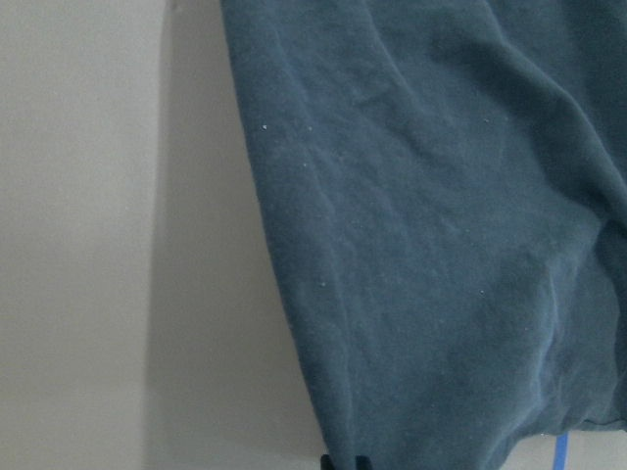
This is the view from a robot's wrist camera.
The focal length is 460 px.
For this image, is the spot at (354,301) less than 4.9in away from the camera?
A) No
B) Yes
A
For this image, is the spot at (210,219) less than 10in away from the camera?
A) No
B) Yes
B
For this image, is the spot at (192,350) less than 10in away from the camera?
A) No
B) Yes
B
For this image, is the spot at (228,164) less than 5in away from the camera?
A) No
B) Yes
A
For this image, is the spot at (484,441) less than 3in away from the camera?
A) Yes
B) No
B
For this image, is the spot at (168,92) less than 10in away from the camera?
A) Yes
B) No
A
